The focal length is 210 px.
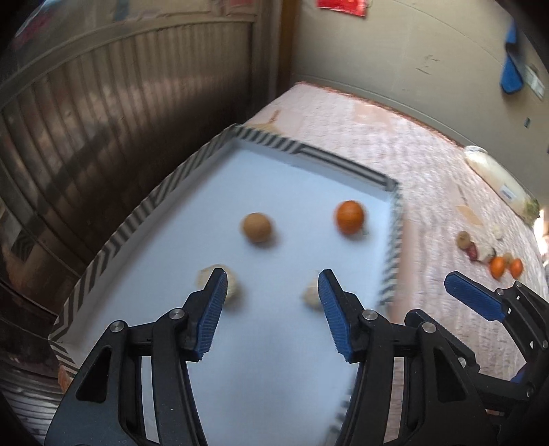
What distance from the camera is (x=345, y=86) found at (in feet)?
2.000

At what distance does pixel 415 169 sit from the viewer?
29.4 centimetres

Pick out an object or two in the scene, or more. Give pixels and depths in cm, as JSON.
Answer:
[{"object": "shallow white tray", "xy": [275, 192], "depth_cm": 23.2}, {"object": "ribbed metal door", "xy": [103, 137], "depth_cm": 19.5}, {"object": "brown fruit", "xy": [256, 226], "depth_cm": 17.6}, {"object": "orange", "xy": [349, 216], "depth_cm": 18.2}]

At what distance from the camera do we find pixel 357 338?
0.216 ft

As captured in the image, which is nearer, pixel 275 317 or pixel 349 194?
pixel 275 317

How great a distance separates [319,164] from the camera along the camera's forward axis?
0.244 meters

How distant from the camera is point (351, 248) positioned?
194mm

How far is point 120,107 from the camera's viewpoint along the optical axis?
0.661 feet

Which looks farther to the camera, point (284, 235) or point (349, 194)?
point (349, 194)

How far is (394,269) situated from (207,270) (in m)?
0.146

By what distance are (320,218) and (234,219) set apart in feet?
0.289

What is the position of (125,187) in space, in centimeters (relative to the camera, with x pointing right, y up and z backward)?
(-22.6, 5.6, -26.8)

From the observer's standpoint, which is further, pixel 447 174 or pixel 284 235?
pixel 447 174

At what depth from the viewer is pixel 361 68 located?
53.7 centimetres

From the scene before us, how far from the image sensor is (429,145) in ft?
1.200

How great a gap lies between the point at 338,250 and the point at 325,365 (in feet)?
0.346

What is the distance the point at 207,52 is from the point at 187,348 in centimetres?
46.4

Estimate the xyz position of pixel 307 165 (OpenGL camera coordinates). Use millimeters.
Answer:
(45, 73, -251)
